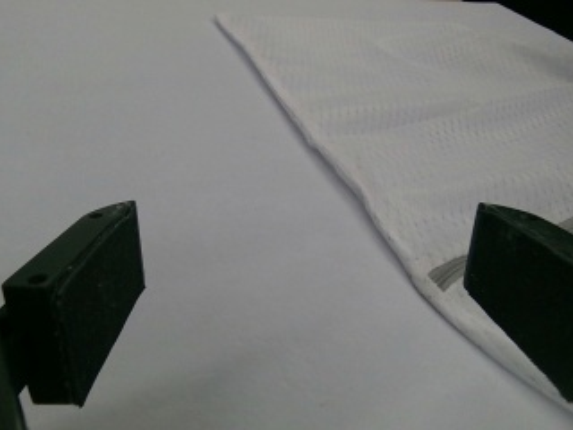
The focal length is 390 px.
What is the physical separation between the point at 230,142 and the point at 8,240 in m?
0.131

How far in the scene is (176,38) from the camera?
12.83 inches

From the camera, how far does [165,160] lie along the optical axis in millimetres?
220

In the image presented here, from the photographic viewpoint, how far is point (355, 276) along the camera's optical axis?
0.625ft

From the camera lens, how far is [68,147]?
0.693 feet

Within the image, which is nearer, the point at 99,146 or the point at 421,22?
the point at 99,146

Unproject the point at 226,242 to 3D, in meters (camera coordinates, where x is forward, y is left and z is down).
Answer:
(0.188, 0.030, 0.013)

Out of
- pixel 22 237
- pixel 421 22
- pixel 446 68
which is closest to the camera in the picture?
pixel 22 237

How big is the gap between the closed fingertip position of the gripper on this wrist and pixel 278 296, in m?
0.072

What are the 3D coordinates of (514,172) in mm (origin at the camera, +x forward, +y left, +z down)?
(282, -161, -30)

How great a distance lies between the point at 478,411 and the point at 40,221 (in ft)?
0.677

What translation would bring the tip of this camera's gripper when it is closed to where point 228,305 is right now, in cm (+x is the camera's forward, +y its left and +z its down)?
(5.4, 2.9, 3.7)

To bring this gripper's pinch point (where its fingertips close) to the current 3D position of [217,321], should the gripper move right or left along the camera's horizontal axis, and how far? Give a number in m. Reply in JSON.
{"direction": "left", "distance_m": 0.032}

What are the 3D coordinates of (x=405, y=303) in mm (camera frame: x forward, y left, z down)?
(186, -56, 42)

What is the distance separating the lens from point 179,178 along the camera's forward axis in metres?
0.212

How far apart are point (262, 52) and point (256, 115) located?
0.096 metres

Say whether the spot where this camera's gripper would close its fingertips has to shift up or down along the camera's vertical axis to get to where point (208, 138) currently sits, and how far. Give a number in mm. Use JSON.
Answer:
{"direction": "up", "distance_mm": 50}

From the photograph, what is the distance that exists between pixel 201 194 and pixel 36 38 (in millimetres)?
205

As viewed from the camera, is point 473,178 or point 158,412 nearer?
point 158,412

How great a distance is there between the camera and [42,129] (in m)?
0.217

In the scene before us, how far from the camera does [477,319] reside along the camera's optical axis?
0.607ft

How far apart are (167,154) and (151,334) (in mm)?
111

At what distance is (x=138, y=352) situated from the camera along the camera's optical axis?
145 mm

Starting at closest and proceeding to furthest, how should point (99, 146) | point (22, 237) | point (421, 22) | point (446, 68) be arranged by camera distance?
point (22, 237) < point (99, 146) < point (446, 68) < point (421, 22)

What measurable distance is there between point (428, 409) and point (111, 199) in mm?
171

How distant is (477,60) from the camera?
1.391 feet
